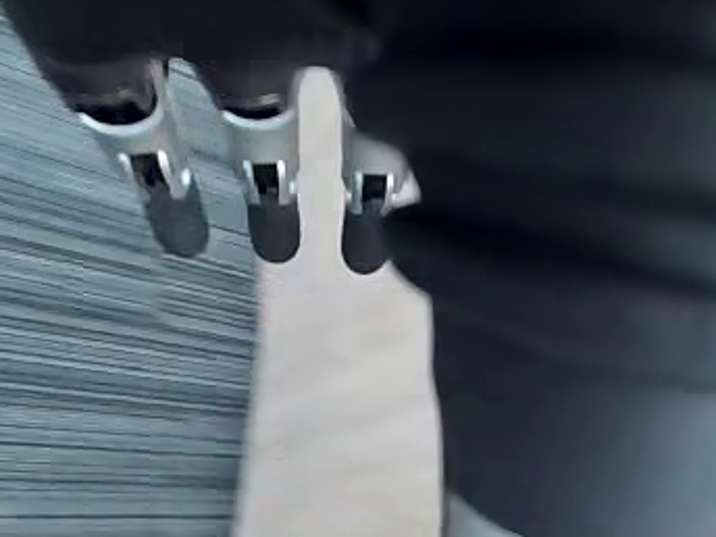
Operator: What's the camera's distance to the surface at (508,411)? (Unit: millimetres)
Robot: 59 millimetres
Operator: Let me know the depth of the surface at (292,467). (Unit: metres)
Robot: 0.584 metres
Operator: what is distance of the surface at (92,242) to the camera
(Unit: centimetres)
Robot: 65.4 centimetres
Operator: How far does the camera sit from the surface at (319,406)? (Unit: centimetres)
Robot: 58.1 centimetres
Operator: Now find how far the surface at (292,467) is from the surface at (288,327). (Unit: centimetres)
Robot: 13.9 centimetres
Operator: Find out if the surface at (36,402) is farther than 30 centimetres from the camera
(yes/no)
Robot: Yes
